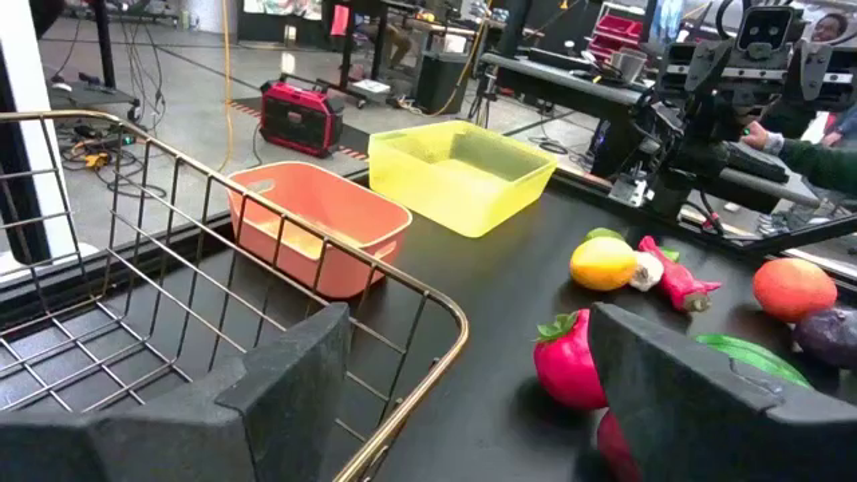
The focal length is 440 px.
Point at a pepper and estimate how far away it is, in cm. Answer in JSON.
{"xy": [688, 289], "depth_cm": 45.9}
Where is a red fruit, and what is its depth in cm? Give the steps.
Location: (567, 372)
Opposite edges: (557, 316), (575, 408)
Span in pixels = sqrt((575 - 557)**2 + (408 - 316)**2) = 94 px
Physical span ~ 6.3 cm
Depth = focal length * physical span / span in pixels = 440 * 6.3 / 94 = 29.5 cm
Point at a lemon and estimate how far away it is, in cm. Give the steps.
Location: (603, 259)
Opposite edges: (571, 263), (635, 263)
Span in pixels = 635 - 571 = 64 px
Physical span ~ 6.7 cm
Depth = focal length * physical span / span in pixels = 440 * 6.7 / 64 = 46.1 cm
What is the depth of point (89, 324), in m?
0.282
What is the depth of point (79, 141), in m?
2.333
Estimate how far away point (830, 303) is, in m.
0.466
